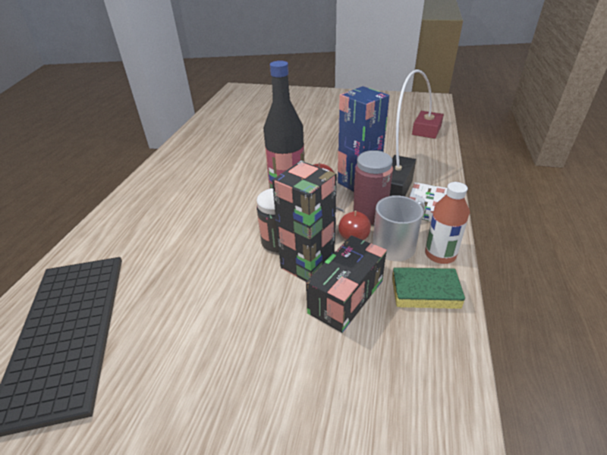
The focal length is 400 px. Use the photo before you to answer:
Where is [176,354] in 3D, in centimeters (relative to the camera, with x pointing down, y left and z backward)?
(18.8, 18.8, -58.5)

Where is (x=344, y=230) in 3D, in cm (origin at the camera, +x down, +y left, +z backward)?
(0.5, -7.5, -73.5)

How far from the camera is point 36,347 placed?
0.583 meters

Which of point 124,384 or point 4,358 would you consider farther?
point 4,358

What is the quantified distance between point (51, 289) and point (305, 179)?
474 millimetres

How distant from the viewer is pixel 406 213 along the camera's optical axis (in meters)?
0.741

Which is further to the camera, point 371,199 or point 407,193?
point 407,193

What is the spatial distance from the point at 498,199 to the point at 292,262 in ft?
5.168

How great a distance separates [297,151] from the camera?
2.444 feet

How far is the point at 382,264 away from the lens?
2.111 feet

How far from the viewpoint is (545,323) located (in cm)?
135.2

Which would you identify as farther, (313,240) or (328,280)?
(313,240)

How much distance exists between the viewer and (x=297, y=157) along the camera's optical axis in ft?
2.469

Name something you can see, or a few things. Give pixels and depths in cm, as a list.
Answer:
- bottle [448,225]: 65.9 cm
- keyboard [60,348]: 58.0 cm
- box [360,129]: 79.4 cm

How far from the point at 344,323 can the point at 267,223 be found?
0.224 metres

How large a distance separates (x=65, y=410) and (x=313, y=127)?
2.981 feet

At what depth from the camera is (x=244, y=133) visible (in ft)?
3.771

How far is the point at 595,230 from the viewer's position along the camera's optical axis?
1716 millimetres
